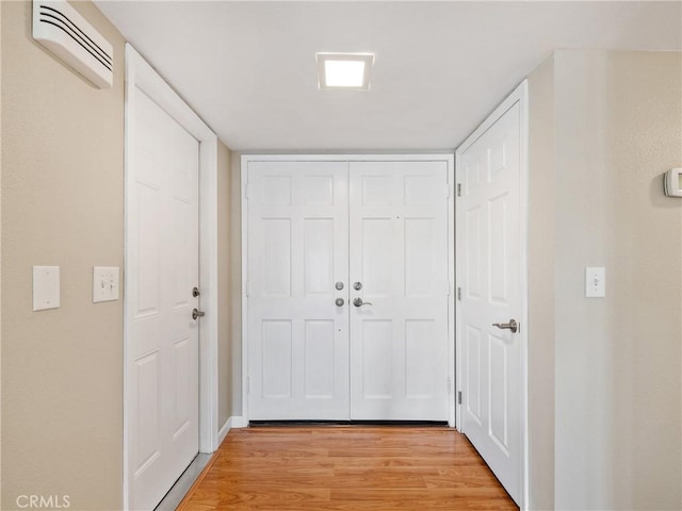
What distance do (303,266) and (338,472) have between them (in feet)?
4.71

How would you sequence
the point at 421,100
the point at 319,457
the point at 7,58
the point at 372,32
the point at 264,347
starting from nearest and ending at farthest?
the point at 7,58 → the point at 372,32 → the point at 421,100 → the point at 319,457 → the point at 264,347

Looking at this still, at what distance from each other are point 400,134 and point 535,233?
1.25 m

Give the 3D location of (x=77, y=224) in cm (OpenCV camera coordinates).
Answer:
(-86, -10, 124)

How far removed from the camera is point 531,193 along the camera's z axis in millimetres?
1809

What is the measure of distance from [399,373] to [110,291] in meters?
2.19

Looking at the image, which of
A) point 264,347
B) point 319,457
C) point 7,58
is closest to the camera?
point 7,58

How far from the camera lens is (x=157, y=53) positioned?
162 cm

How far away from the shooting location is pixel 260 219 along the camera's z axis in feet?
9.79

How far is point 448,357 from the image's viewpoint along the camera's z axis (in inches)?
117

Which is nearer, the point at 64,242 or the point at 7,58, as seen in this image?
the point at 7,58

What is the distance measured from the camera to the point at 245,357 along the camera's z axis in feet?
9.71

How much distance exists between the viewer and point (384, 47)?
5.13 feet

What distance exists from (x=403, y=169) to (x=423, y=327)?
125 centimetres

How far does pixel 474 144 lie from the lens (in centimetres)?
254

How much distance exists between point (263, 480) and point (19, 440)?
1520 mm

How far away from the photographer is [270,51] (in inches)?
63.0

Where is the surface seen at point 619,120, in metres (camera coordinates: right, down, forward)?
(1.19, -0.58, 1.62)

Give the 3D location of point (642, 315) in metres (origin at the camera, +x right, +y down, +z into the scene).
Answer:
(1.28, 0.26, 1.61)

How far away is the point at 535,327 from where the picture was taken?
1766 mm

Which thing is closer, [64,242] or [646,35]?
[64,242]

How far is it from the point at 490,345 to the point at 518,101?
4.52 ft

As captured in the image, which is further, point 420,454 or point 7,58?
point 420,454
